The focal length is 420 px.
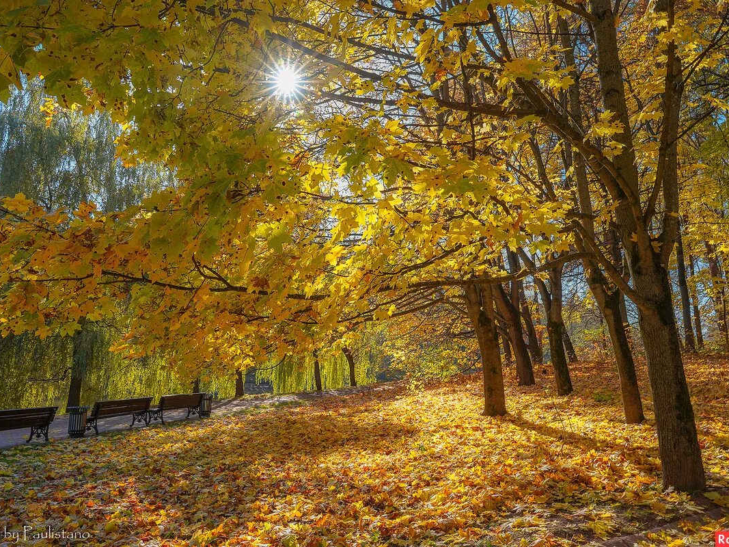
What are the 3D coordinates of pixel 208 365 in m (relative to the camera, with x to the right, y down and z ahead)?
(-2.03, 1.20, 5.51)

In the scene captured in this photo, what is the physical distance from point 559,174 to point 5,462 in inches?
507

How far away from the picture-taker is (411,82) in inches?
219

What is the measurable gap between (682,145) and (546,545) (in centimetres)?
1051

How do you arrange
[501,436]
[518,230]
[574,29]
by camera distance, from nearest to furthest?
[518,230] < [501,436] < [574,29]

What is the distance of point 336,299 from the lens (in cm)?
330

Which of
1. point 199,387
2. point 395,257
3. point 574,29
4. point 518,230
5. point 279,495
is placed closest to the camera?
point 518,230

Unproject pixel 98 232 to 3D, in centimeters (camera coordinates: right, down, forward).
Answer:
(-163, -25, 260)

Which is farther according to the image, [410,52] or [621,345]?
[621,345]

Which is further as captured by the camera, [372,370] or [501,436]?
[372,370]

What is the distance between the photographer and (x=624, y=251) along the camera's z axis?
15.4 feet

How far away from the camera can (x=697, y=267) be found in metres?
21.5

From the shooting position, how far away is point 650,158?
5.18 metres

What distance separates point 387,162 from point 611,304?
22.2 feet

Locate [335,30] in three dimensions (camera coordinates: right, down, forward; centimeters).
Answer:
(-16, -140, 242)

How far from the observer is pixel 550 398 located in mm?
9900

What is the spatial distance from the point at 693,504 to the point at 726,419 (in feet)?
10.8

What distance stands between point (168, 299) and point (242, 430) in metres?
9.12

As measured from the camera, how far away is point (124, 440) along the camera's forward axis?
1007 centimetres

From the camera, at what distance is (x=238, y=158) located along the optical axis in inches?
77.7

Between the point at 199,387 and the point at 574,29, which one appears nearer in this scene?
the point at 574,29

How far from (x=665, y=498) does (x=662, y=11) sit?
480 cm

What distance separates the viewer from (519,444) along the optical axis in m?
6.23
